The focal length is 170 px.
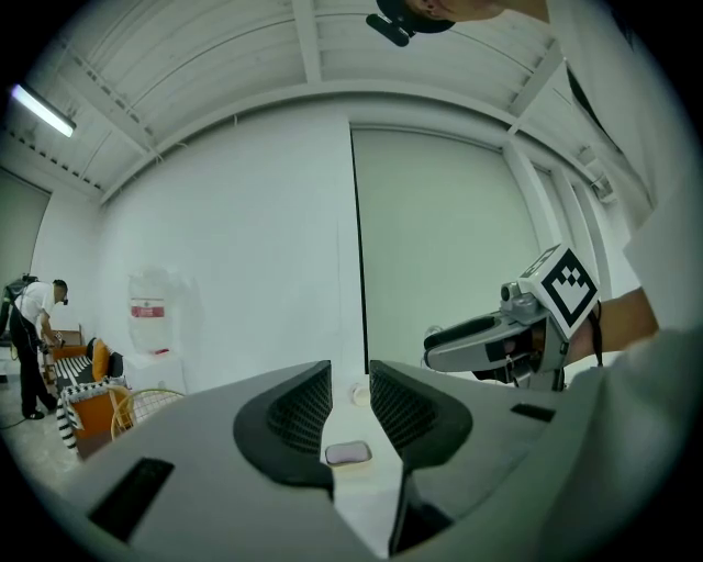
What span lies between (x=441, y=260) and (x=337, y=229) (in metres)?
0.645

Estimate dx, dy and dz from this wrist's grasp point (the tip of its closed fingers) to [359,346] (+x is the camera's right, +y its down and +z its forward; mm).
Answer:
(28, 237, 595)

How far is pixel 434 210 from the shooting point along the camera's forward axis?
3.274 ft

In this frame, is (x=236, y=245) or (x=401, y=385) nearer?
(x=401, y=385)

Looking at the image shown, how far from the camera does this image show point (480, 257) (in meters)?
0.954

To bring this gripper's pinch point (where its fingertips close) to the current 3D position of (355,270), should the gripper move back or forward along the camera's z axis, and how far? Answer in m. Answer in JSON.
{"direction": "forward", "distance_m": 0.650}

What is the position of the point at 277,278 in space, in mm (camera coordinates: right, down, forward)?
(-354, -12, 752)

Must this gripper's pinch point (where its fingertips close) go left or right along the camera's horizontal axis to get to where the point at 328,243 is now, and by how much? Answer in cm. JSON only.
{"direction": "left", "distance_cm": 11.7}

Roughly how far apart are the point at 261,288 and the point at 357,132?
4.635ft

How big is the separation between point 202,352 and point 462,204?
6.265ft

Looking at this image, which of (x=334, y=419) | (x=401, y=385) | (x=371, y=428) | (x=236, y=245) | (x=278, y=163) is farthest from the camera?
(x=278, y=163)

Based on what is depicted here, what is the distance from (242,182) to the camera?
85.3cm

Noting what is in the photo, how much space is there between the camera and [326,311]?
728mm

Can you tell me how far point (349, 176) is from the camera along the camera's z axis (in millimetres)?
853

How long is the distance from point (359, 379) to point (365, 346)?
0.681 ft

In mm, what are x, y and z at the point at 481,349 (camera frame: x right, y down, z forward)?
(114, 60, 117)

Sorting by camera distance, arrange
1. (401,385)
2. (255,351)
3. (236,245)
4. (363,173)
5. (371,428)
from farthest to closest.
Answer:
(363,173) → (236,245) → (255,351) → (371,428) → (401,385)

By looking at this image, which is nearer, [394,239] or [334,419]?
[334,419]

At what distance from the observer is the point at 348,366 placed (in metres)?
0.689

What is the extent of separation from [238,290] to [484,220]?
5.437ft

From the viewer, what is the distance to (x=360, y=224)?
3.185 ft

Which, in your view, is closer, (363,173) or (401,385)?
(401,385)

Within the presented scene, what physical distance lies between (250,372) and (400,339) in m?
0.790

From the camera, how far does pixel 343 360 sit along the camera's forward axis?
69.3 centimetres

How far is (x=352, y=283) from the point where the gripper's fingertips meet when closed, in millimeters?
641

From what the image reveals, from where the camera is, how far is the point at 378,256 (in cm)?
93.9

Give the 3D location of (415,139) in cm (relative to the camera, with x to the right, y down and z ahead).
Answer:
(54.6, -120.5, 111.4)
